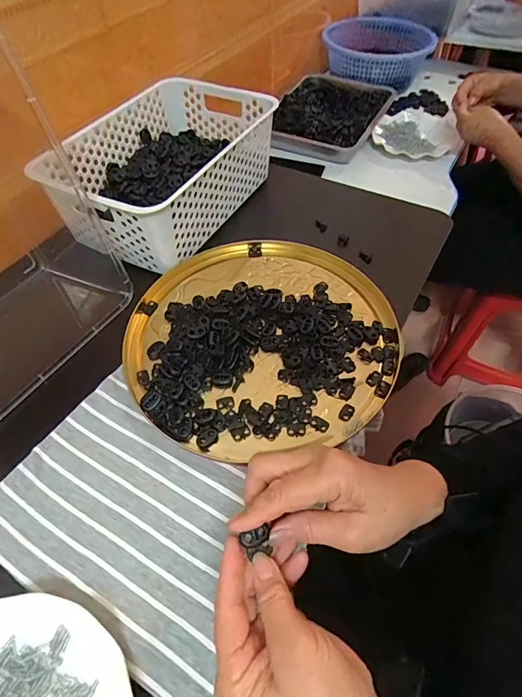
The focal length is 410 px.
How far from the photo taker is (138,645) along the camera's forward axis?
29.6 centimetres

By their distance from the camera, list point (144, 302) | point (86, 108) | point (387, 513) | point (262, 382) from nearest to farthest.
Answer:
1. point (387, 513)
2. point (262, 382)
3. point (144, 302)
4. point (86, 108)

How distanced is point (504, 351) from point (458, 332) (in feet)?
1.08

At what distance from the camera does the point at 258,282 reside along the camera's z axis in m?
0.52

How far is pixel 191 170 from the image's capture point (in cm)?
62.2

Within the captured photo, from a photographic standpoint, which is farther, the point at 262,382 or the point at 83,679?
the point at 262,382

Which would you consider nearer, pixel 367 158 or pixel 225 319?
pixel 225 319

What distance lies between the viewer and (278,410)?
1.340 ft

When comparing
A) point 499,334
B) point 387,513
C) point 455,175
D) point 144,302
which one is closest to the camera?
point 387,513

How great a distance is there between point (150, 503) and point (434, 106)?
3.905ft

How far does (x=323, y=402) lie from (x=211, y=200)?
30.5cm

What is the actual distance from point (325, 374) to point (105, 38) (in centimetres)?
54.5

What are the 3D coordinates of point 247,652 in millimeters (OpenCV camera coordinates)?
(-8, 178, 242)

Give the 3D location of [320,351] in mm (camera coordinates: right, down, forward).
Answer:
(64, 3, 445)

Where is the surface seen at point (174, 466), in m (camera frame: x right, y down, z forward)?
(-0.081, 0.109, 0.382)

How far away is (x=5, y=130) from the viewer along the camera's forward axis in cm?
49.0

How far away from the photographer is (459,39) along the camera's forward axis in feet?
4.00

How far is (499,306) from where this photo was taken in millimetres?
1038

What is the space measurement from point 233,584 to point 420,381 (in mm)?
1178

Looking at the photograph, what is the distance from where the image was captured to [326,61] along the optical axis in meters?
1.08

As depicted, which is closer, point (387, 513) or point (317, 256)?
point (387, 513)

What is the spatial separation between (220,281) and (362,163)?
0.54m

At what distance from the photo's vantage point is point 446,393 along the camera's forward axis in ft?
4.29
